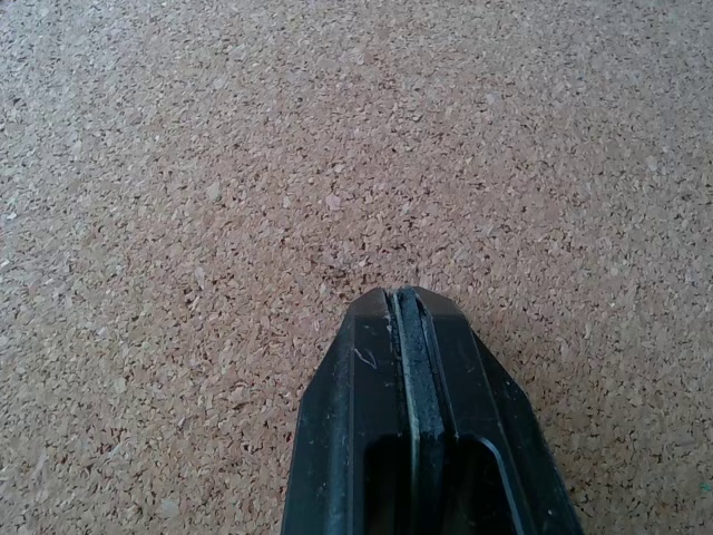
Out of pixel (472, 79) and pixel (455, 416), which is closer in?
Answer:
pixel (455, 416)
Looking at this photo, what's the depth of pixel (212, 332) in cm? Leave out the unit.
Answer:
10.6
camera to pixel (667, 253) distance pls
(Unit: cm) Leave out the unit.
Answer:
11.0
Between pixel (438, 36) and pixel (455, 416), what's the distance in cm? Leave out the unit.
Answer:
12.4
